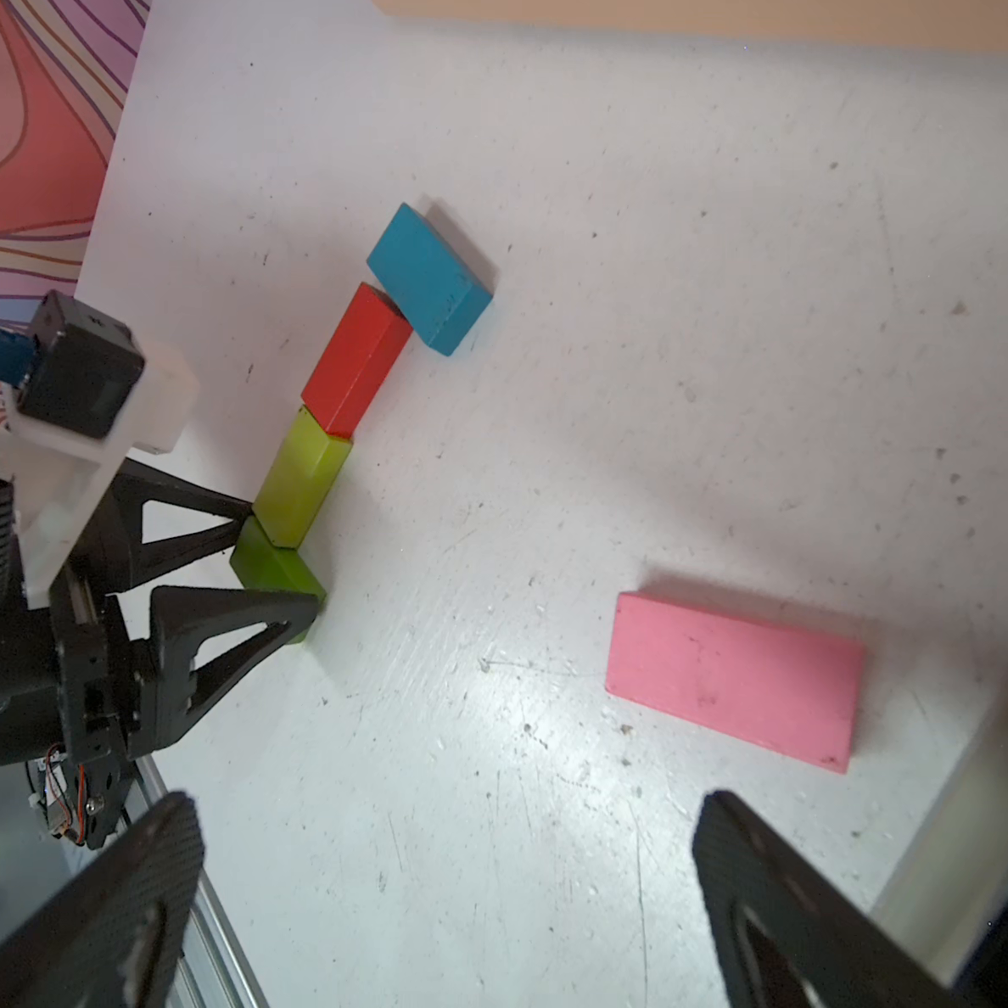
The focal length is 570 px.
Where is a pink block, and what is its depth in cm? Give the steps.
Location: (731, 680)
Edges: (722, 732), (747, 618)
Apparent span = sqrt((747 - 722)**2 + (732 - 618)**2) = 117 px
Actual span ~ 2.9 cm
Distance = focal length * actual span / apparent span = 570 * 2.9 / 117 = 14.1 cm
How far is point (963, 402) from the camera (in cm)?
13.9
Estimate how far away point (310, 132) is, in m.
0.318
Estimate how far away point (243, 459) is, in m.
0.328
